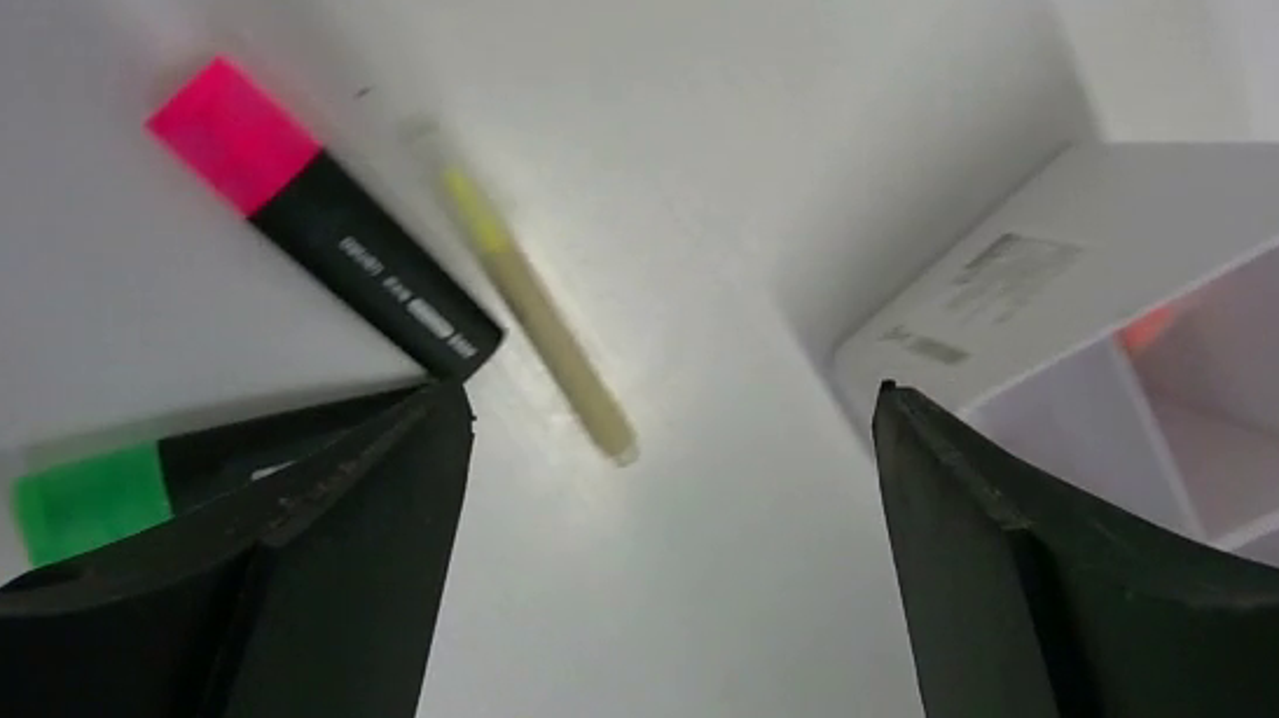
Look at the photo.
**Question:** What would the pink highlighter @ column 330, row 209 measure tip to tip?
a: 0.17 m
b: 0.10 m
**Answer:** b

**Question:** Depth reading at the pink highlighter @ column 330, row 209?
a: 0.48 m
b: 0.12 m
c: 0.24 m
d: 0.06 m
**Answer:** c

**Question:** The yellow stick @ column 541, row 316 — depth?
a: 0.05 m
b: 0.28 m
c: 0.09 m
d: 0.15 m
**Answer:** b

